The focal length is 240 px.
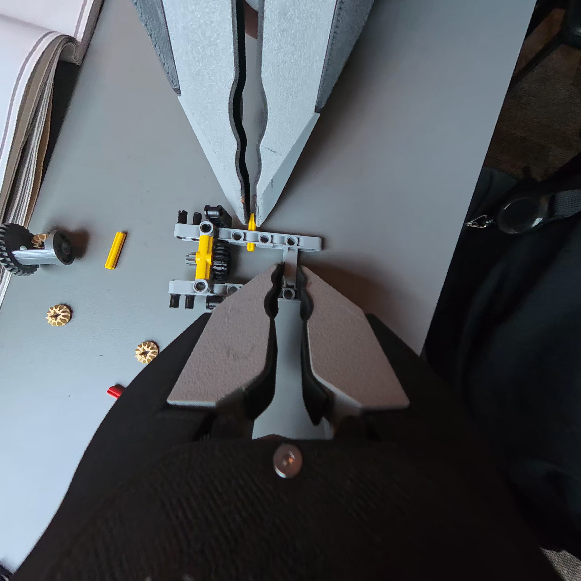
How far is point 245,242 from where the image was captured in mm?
145

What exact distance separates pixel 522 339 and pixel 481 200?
177 mm

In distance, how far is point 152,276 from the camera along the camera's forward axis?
152mm

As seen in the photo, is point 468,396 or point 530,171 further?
point 530,171

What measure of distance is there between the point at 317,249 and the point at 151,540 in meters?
0.14

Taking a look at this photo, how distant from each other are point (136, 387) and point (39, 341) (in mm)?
134

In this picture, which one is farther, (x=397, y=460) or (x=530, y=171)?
(x=530, y=171)

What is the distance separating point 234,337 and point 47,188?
17.2cm

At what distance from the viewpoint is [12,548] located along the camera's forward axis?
137 millimetres

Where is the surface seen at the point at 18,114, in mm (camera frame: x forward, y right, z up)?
(139, -155, 100)

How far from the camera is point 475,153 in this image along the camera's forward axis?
16.5cm

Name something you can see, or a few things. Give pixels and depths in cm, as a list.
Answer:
- loose yellow axle (115, 250): 14.9 cm
- yellow connector (204, 256): 13.1 cm
- grey-and-black gear assembly (34, 250): 13.1 cm
- black gear (221, 260): 13.5 cm

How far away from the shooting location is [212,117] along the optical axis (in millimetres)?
107

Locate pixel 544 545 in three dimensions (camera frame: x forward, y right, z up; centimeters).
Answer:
(23.9, 24.8, -25.0)

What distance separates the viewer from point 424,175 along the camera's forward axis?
6.42 inches

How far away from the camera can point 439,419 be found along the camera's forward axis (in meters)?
0.06

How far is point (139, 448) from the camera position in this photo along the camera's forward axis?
55 mm

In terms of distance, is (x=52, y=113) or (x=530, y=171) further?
(x=530, y=171)
